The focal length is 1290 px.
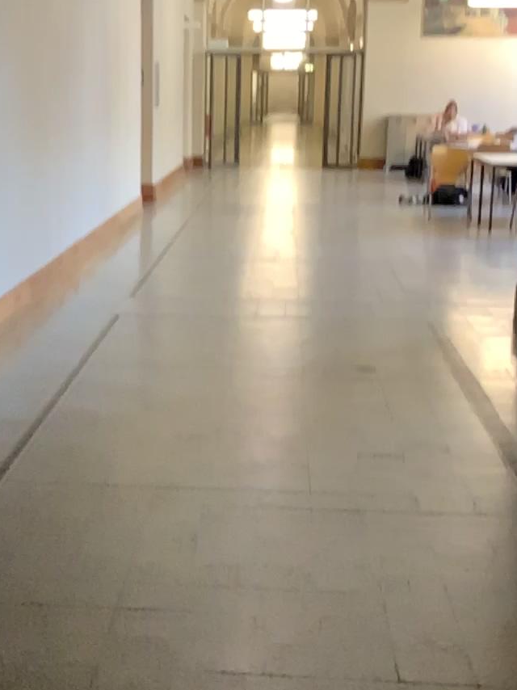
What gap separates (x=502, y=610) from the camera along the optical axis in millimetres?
3938

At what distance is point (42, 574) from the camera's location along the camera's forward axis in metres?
4.09

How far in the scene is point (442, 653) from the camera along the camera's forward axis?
143 inches

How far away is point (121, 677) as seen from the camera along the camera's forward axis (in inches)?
134

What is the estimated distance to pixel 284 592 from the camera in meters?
4.03
